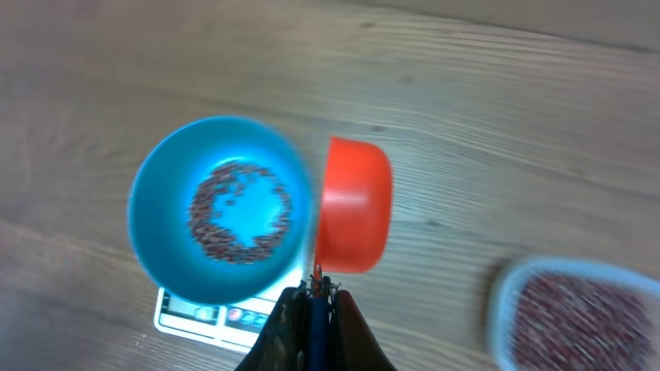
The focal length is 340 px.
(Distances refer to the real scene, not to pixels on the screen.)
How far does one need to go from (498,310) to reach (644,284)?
131mm

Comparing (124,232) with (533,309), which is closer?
(533,309)

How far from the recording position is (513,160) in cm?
37.9

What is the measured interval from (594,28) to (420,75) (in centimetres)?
21.3

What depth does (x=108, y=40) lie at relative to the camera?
0.443m

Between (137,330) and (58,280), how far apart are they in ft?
0.389

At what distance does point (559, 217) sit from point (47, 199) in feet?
1.994

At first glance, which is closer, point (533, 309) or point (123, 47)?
point (533, 309)

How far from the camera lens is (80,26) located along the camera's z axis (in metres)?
0.450

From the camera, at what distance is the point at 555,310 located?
312mm

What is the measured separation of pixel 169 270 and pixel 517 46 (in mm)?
454

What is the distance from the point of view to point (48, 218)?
1.351 feet

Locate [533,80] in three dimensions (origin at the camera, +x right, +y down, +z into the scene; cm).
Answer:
(24.2, -12.1, 39.1)

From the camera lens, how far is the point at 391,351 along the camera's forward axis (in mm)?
358

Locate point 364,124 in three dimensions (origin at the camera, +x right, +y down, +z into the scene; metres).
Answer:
(0.044, -0.071, 0.398)

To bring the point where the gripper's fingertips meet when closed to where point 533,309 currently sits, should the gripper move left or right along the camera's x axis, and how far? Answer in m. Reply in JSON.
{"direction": "right", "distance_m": 0.195}

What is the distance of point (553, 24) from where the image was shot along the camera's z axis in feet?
1.309

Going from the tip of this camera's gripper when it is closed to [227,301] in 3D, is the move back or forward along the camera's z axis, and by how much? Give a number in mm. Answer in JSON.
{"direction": "forward", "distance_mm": 188}

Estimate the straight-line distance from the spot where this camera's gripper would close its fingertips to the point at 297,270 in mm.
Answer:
271

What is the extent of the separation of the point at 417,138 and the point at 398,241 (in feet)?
0.398

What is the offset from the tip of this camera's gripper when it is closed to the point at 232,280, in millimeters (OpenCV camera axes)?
(-92, 59, 230)

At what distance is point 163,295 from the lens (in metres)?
0.368

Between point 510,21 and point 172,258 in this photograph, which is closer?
point 172,258

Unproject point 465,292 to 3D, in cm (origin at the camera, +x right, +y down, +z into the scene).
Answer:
(15.0, 11.7, 36.1)

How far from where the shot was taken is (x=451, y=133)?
389 mm

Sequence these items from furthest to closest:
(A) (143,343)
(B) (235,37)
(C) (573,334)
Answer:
(B) (235,37) > (A) (143,343) > (C) (573,334)

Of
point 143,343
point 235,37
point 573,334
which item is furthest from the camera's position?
point 235,37
